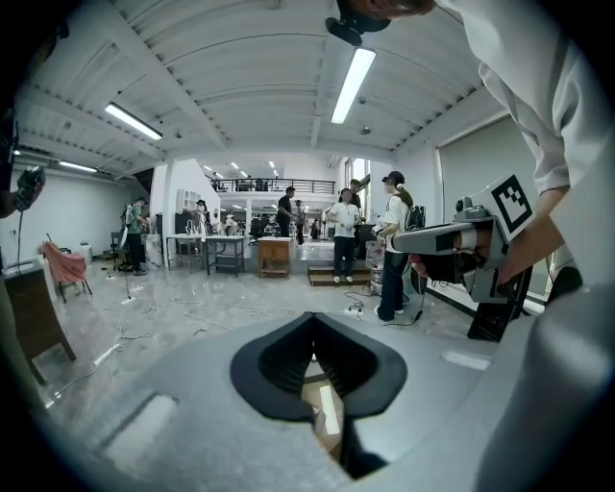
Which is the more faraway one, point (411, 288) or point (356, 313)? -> point (411, 288)
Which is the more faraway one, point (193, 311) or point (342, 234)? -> point (342, 234)
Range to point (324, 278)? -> 2.59m
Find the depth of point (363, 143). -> 2.69m
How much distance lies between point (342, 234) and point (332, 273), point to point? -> 0.81m
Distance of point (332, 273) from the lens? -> 2.79m
